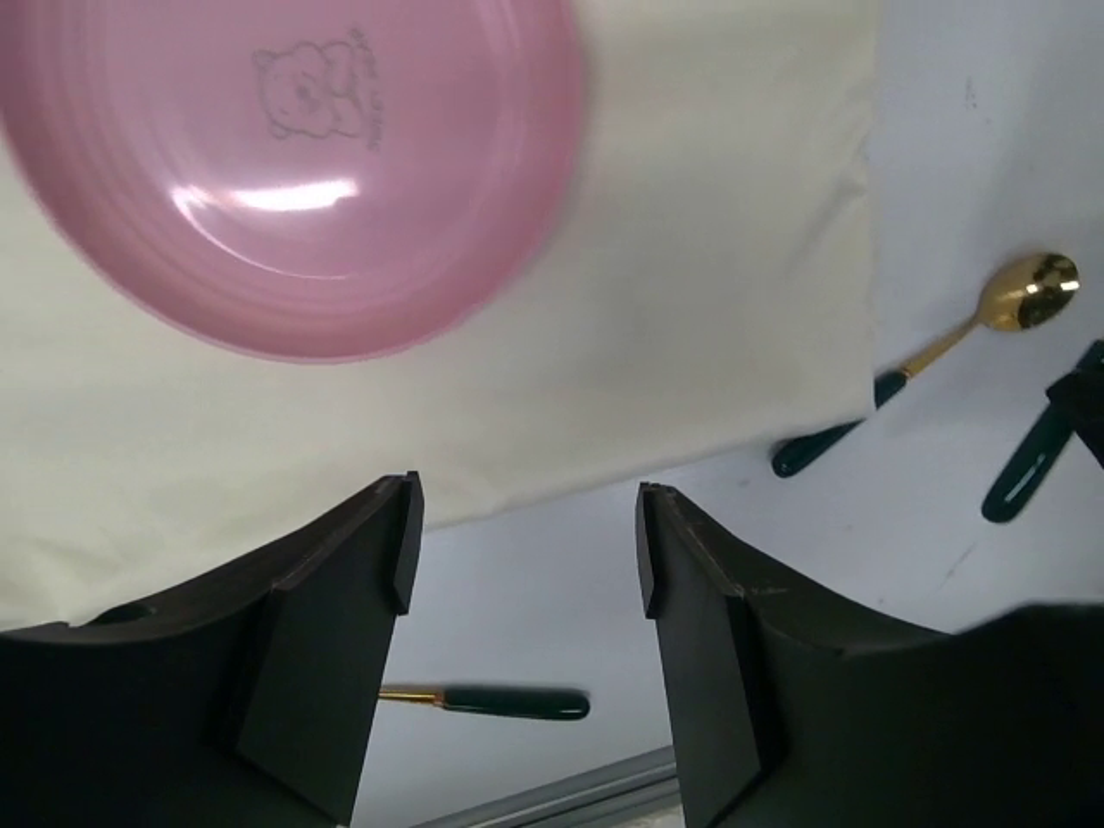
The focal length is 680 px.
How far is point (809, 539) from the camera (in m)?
0.380
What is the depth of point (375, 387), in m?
0.298
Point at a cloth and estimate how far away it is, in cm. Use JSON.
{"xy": [687, 319], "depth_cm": 31.8}
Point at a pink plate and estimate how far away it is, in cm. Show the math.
Position in the image: (313, 180)
Endpoints: (30, 180), (568, 180)
Apparent size = 568 - 30 = 538 px
Actual size ≈ 19.5 cm
Depth = focal length × actual size / apparent size = 680 × 19.5 / 538 = 24.6 cm
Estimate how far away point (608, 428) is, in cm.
32.7
